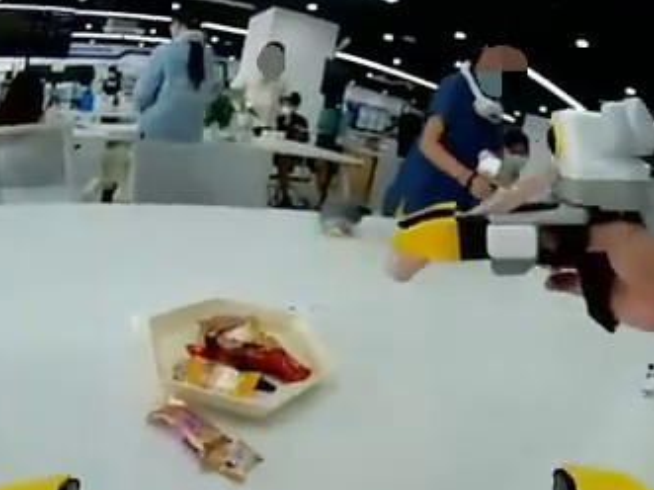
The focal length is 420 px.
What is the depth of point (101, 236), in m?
0.770
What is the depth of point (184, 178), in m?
1.157
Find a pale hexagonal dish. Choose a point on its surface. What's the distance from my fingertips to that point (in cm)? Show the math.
Where the fingertips would meet: pixel (300, 444), depth ≈ 12.4 cm
Pale hexagonal dish: pixel (172, 328), depth ≈ 48.7 cm
Forward = object depth − fingertip depth = 48.7 − 12.4 = 36.3 cm
Right of the fingertips ≈ -16.2 cm
Down from the fingertips ≈ 0.5 cm
Straight-line distance = √(forward² + right² + down²) = √(36.3² + (-16.2)² + 0.5²) = 39.8 cm
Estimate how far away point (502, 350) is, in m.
0.635
